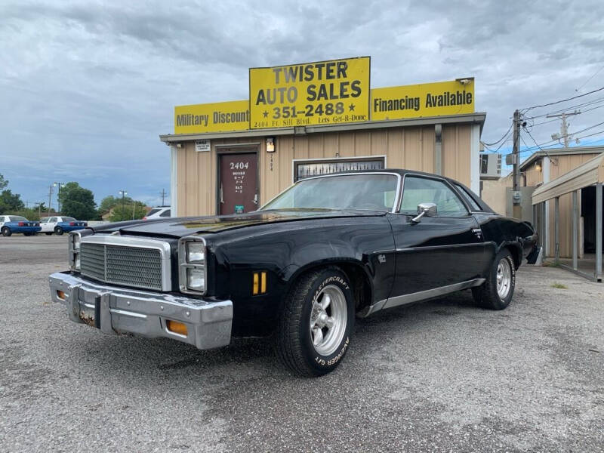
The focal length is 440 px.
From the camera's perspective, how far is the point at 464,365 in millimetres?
3076

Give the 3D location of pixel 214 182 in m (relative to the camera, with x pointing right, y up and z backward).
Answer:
(-1.82, 0.92, -9.23)

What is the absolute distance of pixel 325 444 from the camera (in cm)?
204

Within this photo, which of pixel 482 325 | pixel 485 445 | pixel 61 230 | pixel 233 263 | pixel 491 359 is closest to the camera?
pixel 485 445

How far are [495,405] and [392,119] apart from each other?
20.8 feet

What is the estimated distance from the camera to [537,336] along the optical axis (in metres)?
3.85

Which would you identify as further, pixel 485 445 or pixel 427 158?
pixel 427 158

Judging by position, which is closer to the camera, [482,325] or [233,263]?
[233,263]

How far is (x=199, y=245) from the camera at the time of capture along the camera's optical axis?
2432 millimetres

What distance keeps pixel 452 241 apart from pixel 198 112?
691 cm

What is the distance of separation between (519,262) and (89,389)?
15.8ft

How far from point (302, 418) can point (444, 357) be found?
142 centimetres

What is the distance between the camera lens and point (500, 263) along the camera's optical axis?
4.96m

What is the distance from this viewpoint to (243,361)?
10.4 ft

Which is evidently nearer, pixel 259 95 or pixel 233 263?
pixel 233 263

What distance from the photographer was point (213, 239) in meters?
2.43

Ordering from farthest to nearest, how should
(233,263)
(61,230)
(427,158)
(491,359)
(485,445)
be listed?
(61,230) → (427,158) → (491,359) → (233,263) → (485,445)

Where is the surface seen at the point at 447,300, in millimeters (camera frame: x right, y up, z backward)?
(1795, -918, -5469)

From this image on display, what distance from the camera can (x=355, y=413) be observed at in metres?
2.35

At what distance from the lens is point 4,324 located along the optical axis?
164 inches

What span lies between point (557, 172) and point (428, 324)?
1062 cm

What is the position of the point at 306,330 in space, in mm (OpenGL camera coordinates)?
(30, -625, -2668)

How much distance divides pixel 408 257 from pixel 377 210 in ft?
1.49
